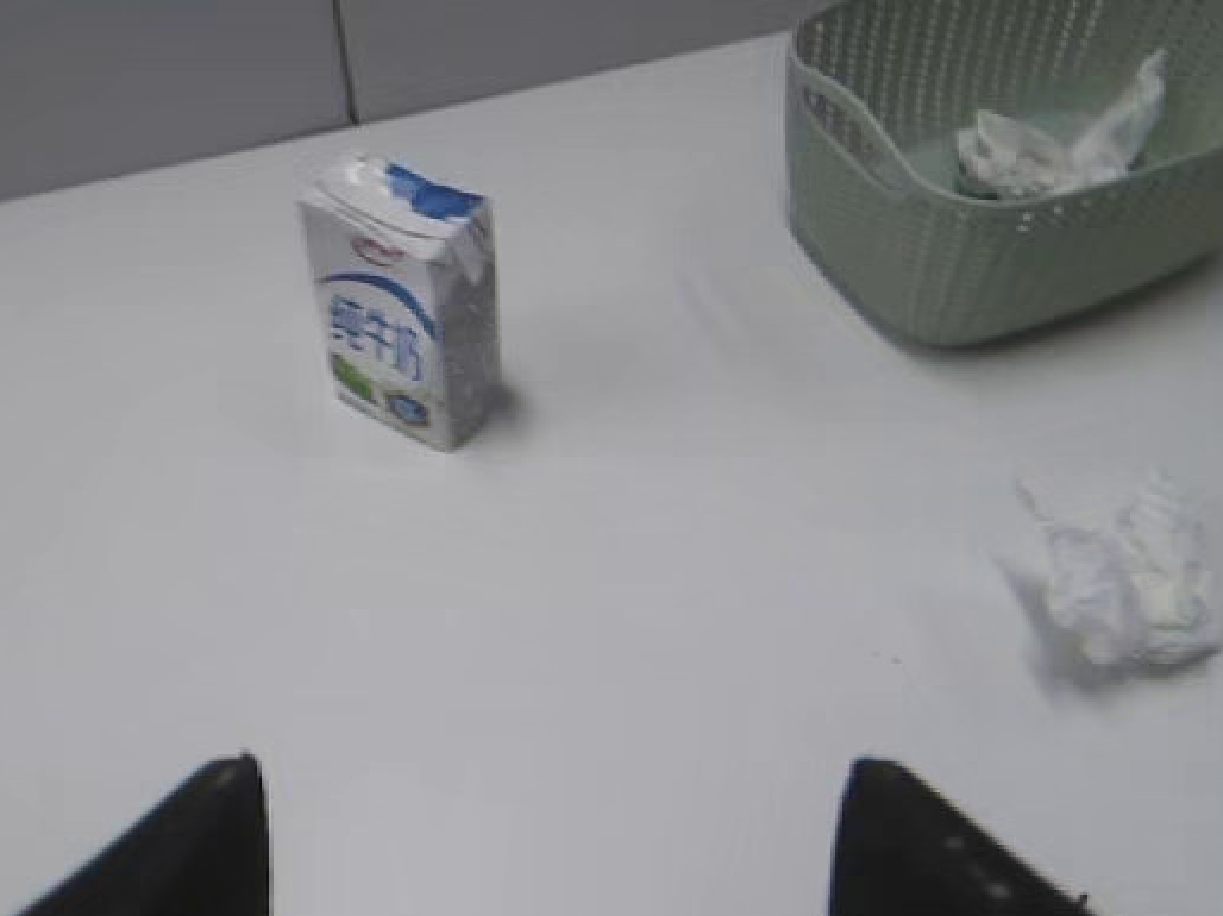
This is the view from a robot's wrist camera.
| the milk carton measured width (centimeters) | 6.8 |
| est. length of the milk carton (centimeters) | 10.5 |
